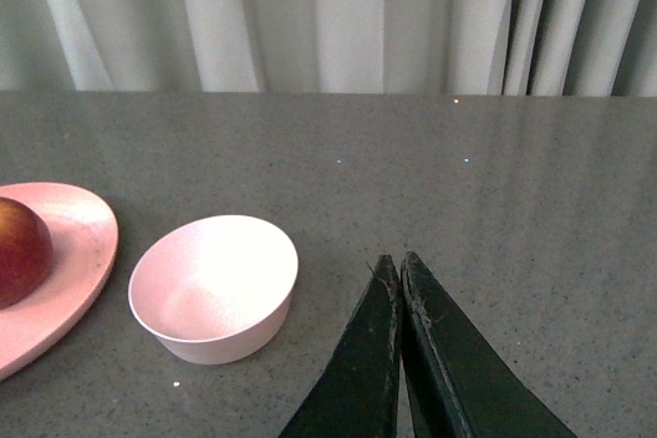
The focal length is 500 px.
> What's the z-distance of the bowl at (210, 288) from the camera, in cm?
39.7 centimetres
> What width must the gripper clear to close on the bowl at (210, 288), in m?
0.119 metres
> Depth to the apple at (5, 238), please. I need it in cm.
36.3 centimetres
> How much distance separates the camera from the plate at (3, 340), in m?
0.354 metres
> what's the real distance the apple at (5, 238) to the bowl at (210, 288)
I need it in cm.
15.3 centimetres
